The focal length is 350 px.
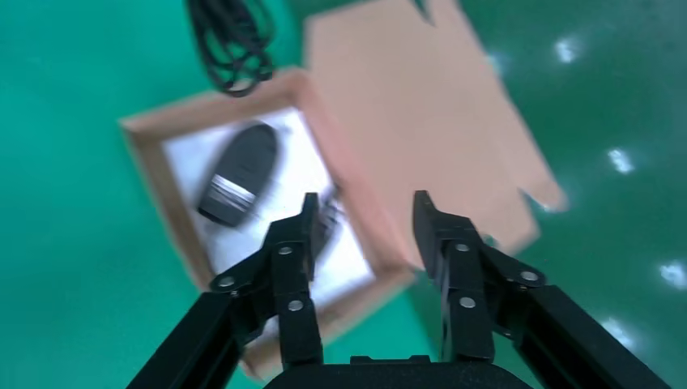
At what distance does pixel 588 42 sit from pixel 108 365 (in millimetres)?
710

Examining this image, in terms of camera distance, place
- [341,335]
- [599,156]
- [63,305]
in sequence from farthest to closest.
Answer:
[599,156] → [341,335] → [63,305]

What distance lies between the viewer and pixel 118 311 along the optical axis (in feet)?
0.993

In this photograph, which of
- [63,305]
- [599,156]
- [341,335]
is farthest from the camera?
[599,156]

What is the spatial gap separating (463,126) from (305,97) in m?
0.180

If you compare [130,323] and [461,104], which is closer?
[130,323]

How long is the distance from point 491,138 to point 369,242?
0.192 meters

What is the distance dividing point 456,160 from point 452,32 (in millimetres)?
167

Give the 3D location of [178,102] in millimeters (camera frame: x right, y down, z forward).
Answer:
(-174, -100, 367)

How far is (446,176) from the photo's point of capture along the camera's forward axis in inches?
14.78

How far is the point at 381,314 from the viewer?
1.282 feet

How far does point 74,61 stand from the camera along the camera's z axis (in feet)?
1.105

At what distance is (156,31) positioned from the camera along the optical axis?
1.235 feet

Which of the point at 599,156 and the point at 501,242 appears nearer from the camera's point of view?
the point at 501,242

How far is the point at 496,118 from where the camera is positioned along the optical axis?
1.392ft

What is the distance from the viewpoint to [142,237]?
323 mm

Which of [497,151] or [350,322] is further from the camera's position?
[497,151]

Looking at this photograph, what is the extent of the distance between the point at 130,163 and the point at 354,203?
0.720 ft

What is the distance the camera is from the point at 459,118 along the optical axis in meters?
0.400

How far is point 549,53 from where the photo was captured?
500 mm

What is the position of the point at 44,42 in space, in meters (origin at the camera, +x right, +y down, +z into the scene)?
(-0.285, -0.147, 0.331)

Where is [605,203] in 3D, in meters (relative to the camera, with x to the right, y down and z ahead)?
(0.355, 0.006, 0.479)

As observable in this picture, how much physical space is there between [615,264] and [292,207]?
0.438m
